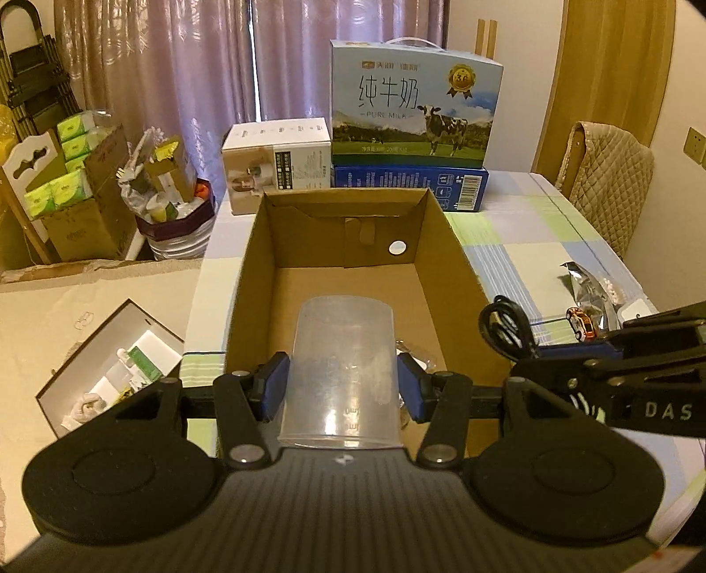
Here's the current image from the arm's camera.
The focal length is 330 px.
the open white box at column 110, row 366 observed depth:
60.5 centimetres
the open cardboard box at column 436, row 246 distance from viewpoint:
38.9 centimetres
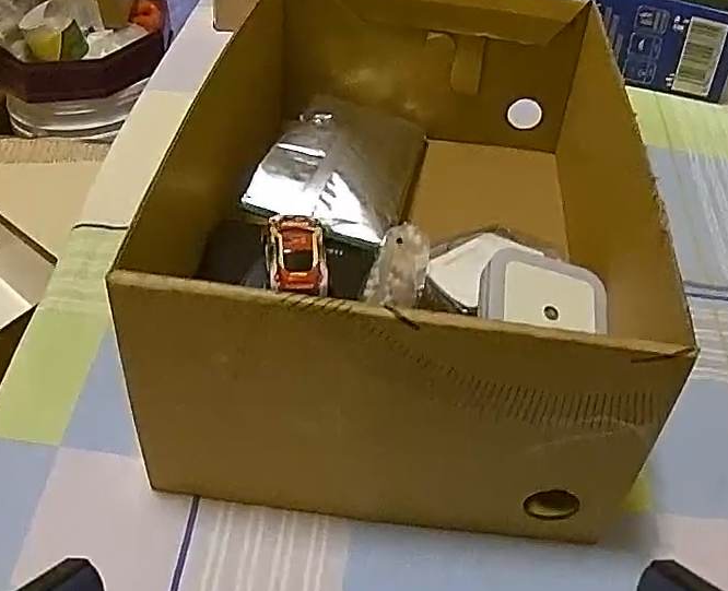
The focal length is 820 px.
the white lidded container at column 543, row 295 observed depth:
38.7 centimetres
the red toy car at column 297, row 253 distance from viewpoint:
39.1 centimetres
